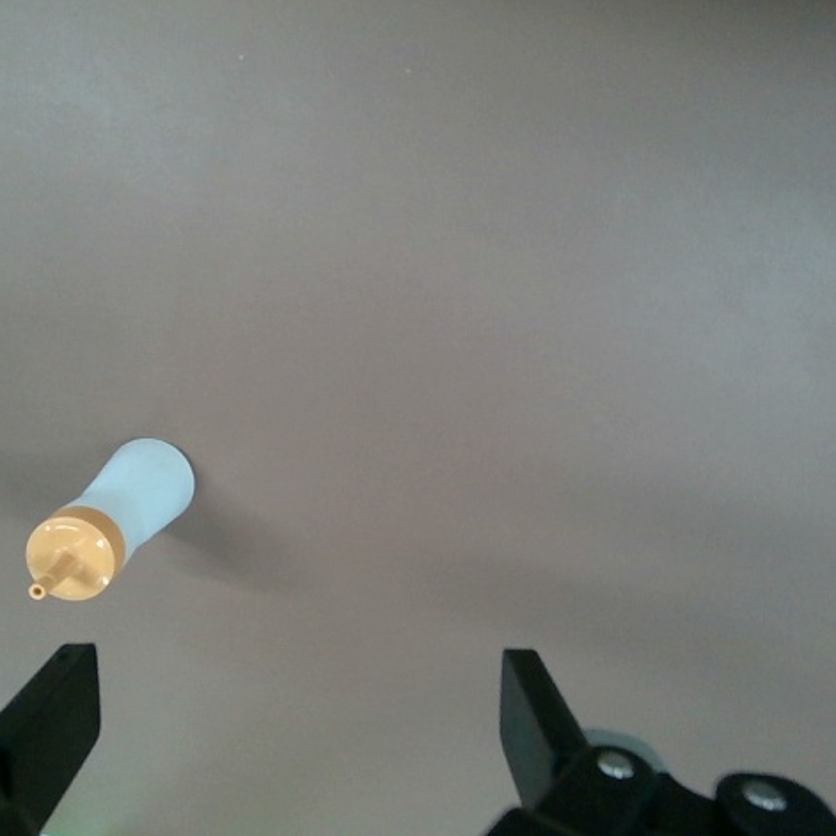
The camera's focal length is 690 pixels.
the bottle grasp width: 5 cm
